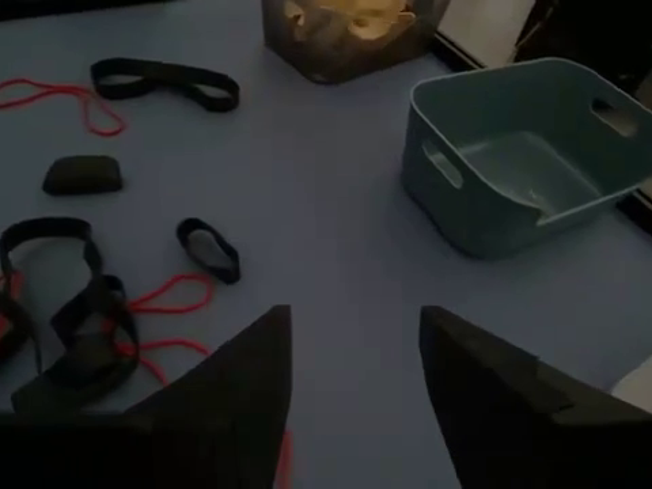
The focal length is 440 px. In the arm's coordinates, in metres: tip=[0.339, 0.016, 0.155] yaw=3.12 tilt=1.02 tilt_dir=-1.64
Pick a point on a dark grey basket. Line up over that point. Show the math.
Dark grey basket: pixel (342, 61)
Where the gripper would land: (313, 466)
Offset right in the image ≈ 0.025 m
Offset up in the image ≈ 0.386 m
Image right, in the arm's axes = (cos(yaw), sin(yaw)) = (cos(3.12), sin(3.12)) = (-1.000, 0.022)
Image up, in the arm's axes = (-sin(yaw), cos(yaw)) = (-0.022, -1.000)
Move = offset right · image right + offset up · image up = 0.025 · (-1.000, 0.022) + 0.386 · (-0.022, -1.000) = (-0.033, -0.385) m
Goal = tip + move = (0.339, 0.016) + (-0.033, -0.385) = (0.306, -0.369) m
Length of the move = √((-0.033)² + (-0.385)²) = 0.386 m
Already lined up (within 0.02 m)? 0.386 ≥ 0.02, so no
